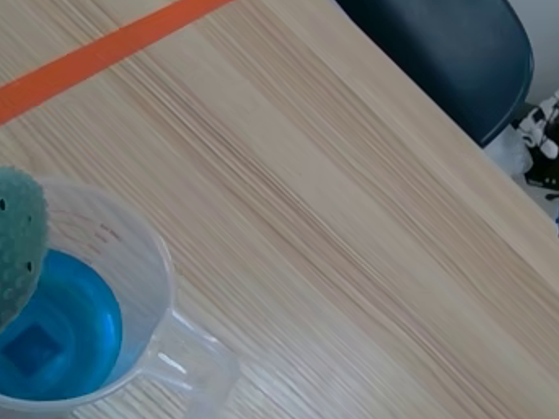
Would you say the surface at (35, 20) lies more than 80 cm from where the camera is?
No
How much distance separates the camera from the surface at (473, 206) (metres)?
Approximately 0.518 m.
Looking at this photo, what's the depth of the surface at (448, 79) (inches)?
Depth: 22.7 in.
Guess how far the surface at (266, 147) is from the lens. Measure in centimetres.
Roughly 44.5 cm.
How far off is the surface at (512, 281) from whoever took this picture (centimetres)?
49.9 cm.
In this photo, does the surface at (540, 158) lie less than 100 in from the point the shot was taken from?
Yes
